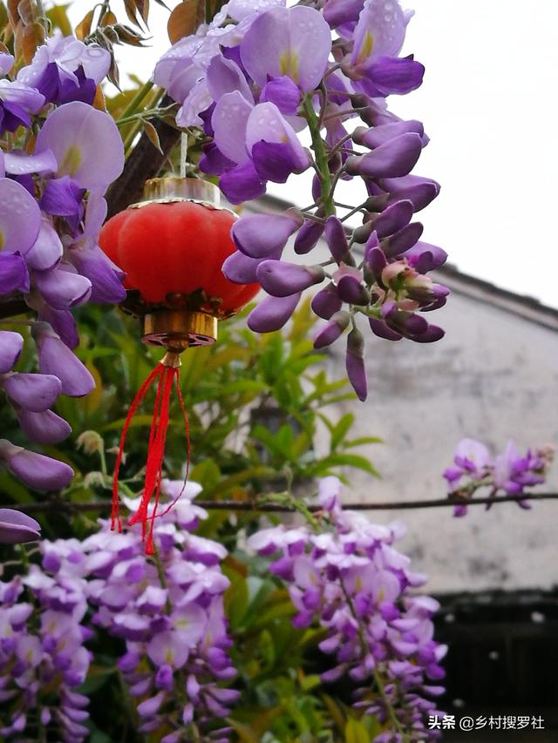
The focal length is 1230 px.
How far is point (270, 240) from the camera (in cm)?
29.7
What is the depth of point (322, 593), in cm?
71.2
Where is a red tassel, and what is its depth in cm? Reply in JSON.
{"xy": [153, 451], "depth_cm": 37.4}
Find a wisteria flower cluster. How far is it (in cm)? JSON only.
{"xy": [364, 612], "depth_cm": 70.2}
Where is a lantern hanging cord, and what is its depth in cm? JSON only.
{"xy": [183, 152], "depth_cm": 39.4}
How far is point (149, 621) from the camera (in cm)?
59.6
